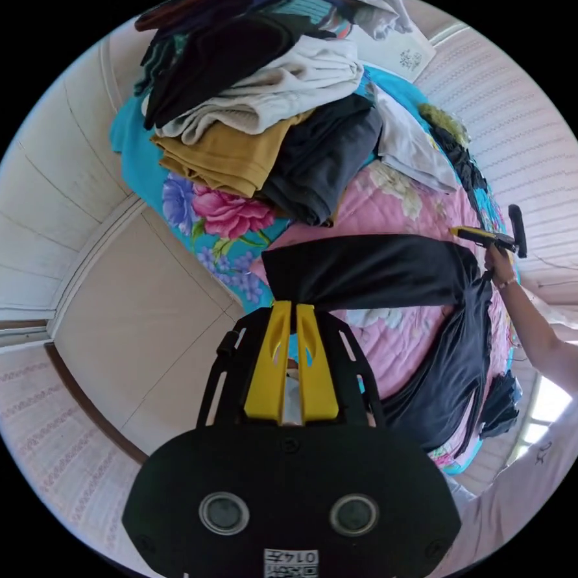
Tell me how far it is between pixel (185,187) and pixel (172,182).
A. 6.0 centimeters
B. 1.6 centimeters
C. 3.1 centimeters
C.

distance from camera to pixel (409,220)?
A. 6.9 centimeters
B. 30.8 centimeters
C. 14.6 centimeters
B.

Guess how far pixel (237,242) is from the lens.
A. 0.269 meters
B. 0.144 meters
A.

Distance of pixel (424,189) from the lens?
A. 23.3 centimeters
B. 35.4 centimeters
B.

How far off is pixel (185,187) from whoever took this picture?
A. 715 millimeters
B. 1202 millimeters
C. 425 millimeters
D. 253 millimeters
D.

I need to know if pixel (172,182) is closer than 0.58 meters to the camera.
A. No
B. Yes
B.

